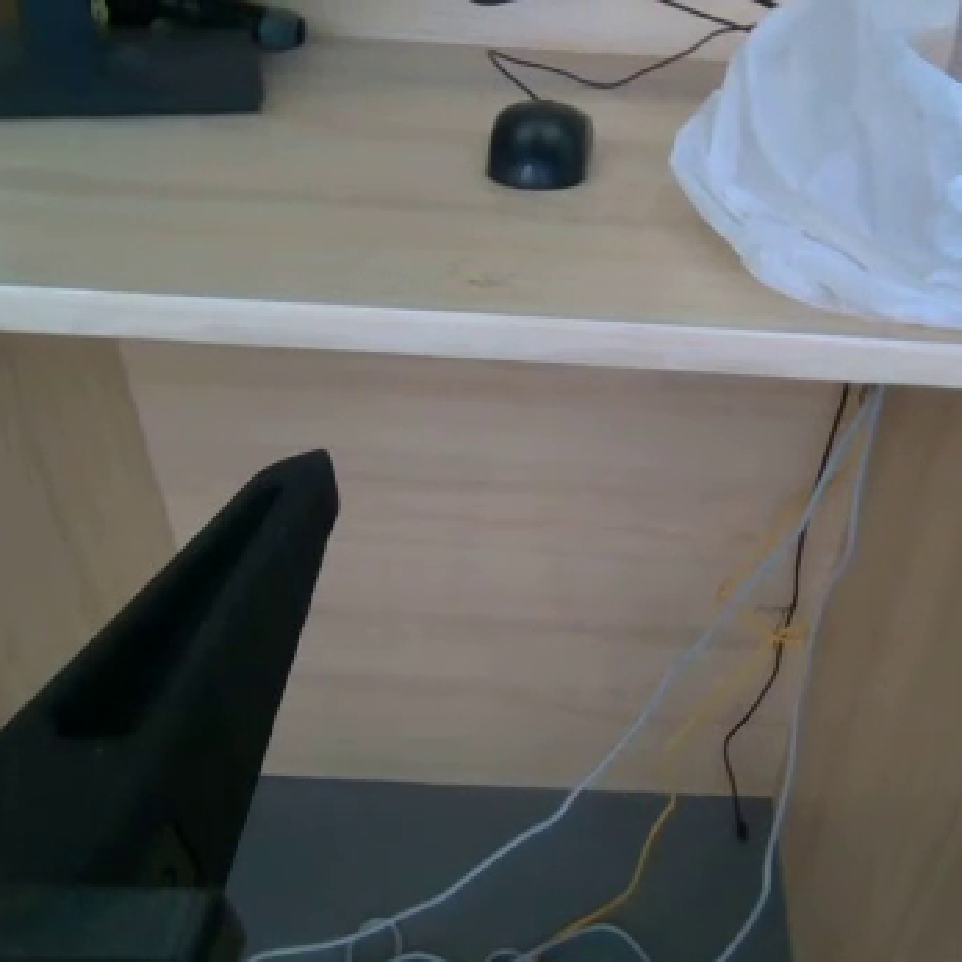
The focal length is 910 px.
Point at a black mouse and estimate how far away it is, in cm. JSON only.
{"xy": [541, 142], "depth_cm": 44.2}
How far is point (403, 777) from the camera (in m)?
1.227
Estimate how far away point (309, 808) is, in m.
1.194
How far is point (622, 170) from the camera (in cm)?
47.6
